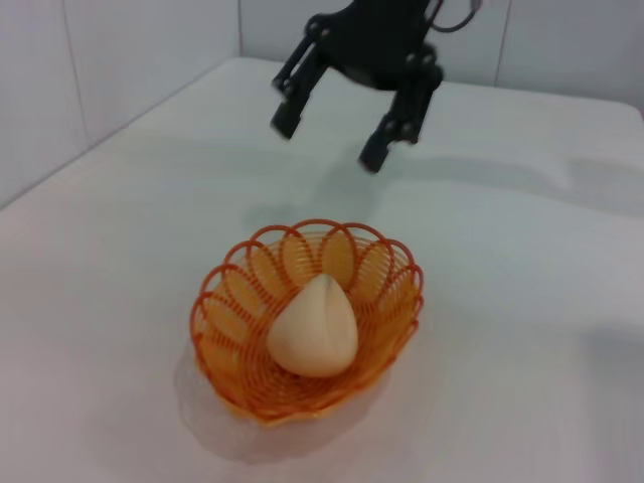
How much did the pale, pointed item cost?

The photo doesn't show a price, so I can't tell what it cost.

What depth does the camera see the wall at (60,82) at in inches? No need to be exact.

22

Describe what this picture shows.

A black two-fingered gripper is above a white surface where an orange basket holds a pale, rounded item with a pointed top.

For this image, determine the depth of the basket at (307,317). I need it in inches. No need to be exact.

13

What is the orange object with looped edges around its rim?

It is a woven-looking basket.

